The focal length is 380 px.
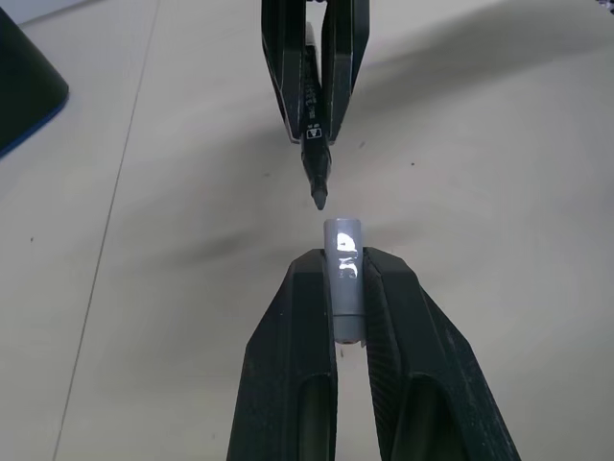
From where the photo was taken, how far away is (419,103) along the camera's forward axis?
0.854ft

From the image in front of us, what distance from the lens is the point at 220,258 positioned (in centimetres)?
23.1

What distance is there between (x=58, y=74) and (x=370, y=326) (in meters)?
0.46

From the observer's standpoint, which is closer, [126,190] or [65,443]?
[65,443]

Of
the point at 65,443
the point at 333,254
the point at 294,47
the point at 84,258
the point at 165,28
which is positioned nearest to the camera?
the point at 333,254

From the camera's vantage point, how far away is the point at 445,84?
0.869ft

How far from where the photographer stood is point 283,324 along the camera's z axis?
0.225 ft

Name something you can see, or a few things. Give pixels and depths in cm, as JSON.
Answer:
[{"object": "tiny light-grey cylindrical cap", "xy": [343, 273], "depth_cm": 9.0}]

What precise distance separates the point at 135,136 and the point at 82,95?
0.14 m

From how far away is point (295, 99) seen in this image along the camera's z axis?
0.408 feet

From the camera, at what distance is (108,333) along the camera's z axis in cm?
22.5

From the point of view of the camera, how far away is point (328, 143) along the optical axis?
5.08 inches

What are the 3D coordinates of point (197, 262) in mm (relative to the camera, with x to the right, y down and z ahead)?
(-68, 19, 235)

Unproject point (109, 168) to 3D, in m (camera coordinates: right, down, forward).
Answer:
(-0.166, -0.053, 0.317)

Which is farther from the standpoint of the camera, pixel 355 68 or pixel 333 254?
pixel 355 68

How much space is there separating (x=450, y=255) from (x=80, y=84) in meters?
0.44

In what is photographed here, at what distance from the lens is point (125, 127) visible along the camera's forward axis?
0.35 m

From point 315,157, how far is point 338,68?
0.104 feet
